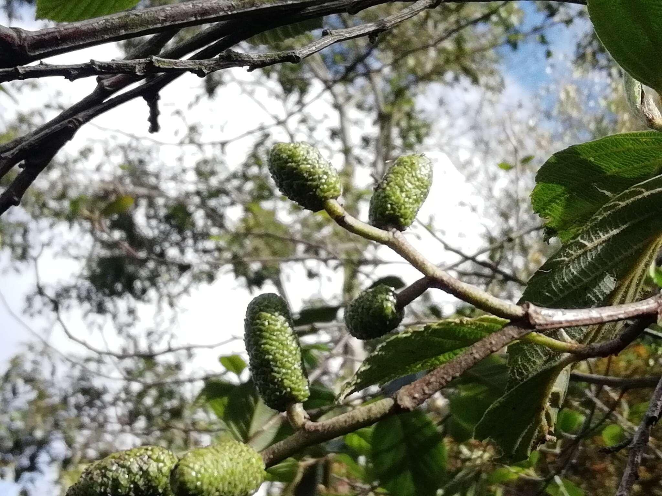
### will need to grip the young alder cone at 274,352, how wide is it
0.9 centimeters

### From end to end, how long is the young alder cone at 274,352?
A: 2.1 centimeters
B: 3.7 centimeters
A

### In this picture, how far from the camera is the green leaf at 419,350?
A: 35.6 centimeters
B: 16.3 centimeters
B

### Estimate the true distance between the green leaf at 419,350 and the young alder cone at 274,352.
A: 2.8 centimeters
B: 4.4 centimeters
A

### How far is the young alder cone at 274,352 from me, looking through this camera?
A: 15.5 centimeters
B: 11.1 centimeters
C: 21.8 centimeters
A

